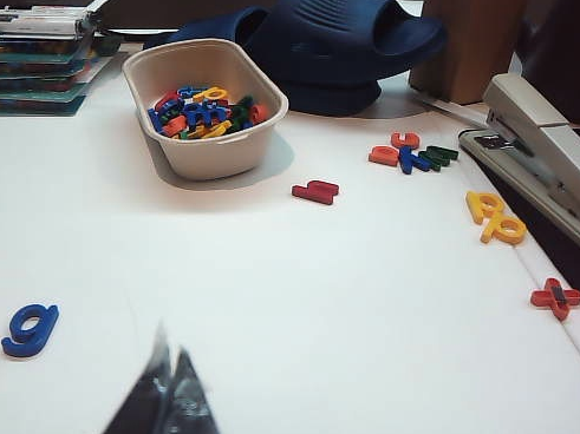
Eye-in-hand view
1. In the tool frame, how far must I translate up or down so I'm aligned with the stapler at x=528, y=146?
Down 12.5 centimeters.
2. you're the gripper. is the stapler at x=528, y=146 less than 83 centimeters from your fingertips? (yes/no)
Yes.
